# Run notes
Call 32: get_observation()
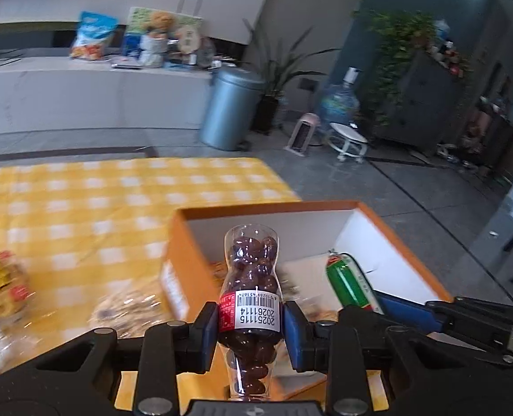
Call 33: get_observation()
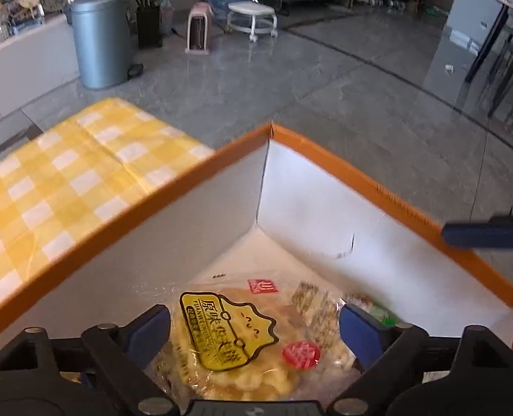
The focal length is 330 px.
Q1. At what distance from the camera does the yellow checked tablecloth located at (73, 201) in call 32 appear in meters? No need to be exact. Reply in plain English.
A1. I'd estimate 0.44 meters.

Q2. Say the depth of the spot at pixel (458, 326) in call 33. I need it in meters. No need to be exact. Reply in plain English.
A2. I'd say 0.19 meters.

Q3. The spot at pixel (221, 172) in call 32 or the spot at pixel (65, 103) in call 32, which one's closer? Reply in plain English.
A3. the spot at pixel (221, 172) in call 32

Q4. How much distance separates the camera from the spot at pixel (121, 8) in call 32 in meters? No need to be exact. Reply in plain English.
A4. Roughly 1.33 meters.

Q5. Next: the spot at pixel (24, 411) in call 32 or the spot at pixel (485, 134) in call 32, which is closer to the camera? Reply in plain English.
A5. the spot at pixel (24, 411) in call 32

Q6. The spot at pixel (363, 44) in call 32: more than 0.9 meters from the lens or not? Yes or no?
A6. yes

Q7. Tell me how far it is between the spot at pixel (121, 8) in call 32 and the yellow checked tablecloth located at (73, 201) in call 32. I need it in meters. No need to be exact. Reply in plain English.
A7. 1.39 meters

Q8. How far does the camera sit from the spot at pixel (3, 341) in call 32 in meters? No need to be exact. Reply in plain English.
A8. 0.23 meters, roughly.

